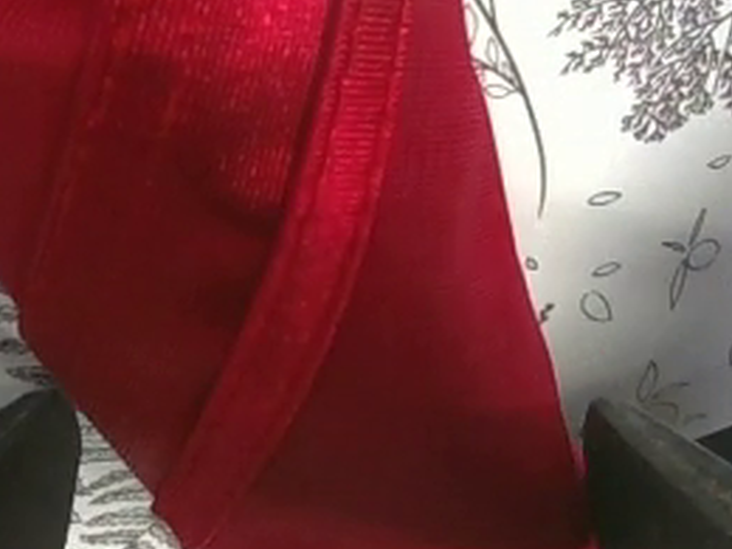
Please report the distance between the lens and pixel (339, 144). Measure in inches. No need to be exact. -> 5
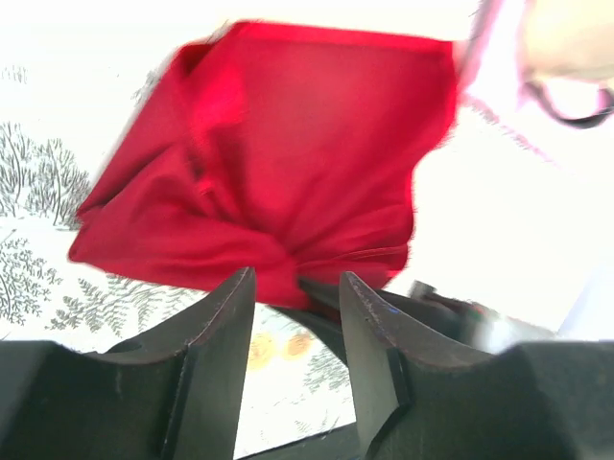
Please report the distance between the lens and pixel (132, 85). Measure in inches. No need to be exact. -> 7
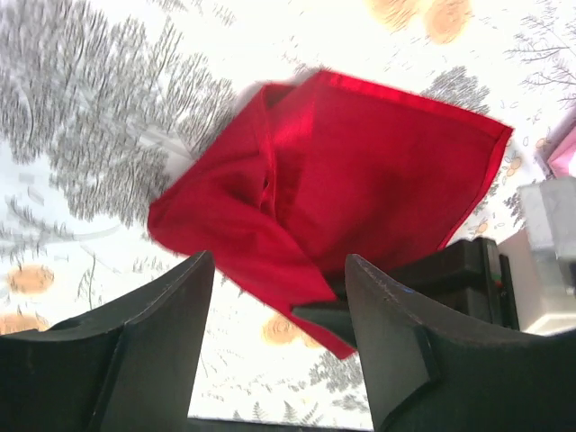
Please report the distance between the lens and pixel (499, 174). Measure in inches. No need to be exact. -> 11
